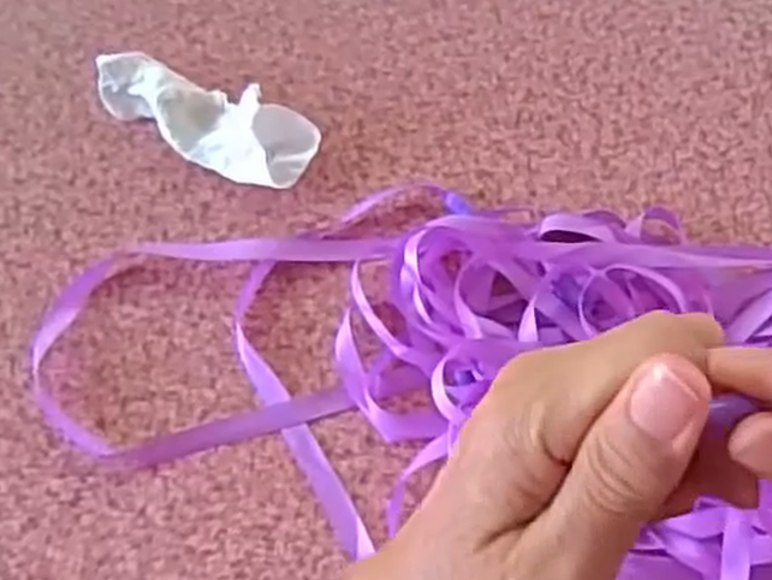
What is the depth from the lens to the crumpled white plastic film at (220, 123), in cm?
43.2
